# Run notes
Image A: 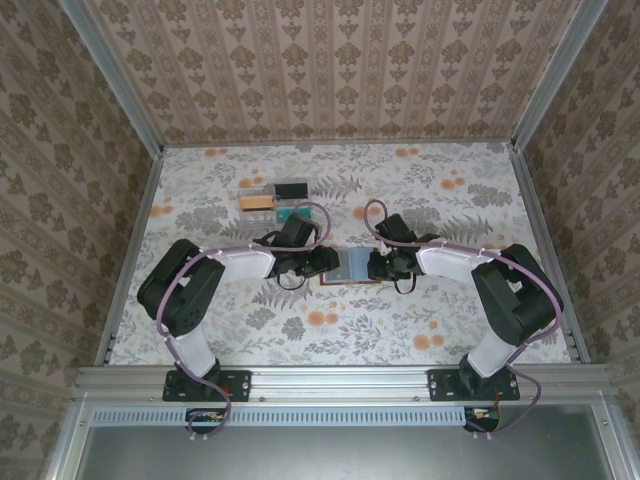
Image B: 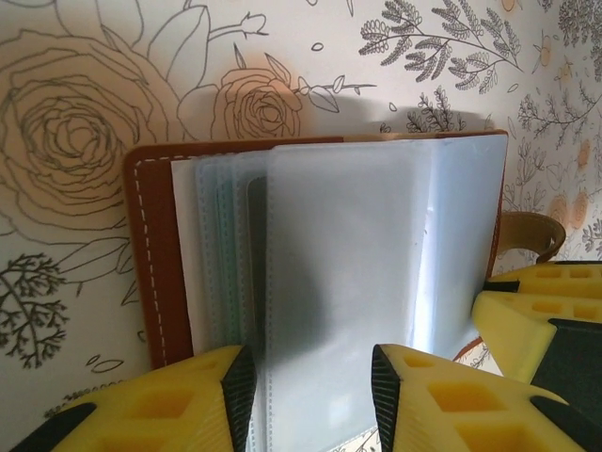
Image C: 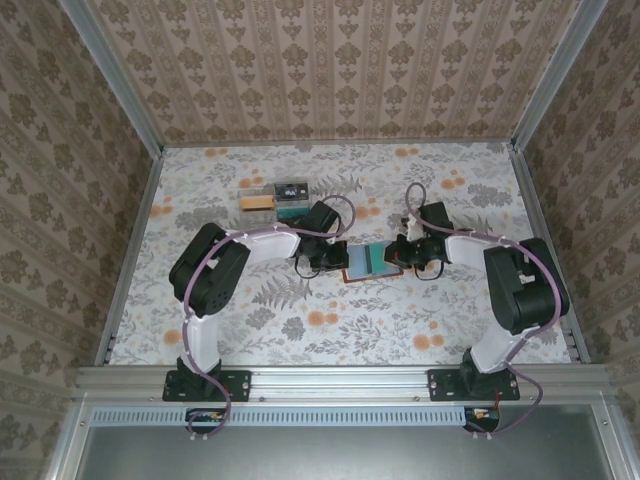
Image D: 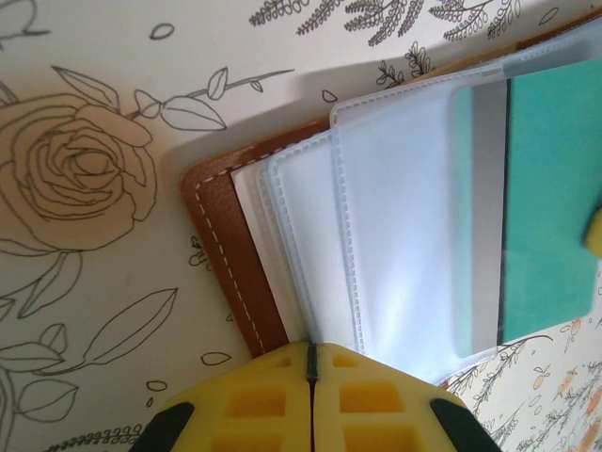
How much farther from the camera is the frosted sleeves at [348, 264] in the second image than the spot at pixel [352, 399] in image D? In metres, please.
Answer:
0.036m.
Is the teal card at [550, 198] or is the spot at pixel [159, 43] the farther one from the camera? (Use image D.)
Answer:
The teal card at [550, 198].
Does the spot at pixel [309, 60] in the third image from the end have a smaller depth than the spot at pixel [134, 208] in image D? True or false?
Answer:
False.
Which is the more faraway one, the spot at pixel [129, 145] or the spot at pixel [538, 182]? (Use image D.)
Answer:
The spot at pixel [538, 182].
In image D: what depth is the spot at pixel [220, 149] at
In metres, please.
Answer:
0.072m.
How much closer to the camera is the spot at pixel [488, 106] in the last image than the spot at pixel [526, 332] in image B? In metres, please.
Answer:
0.042m.
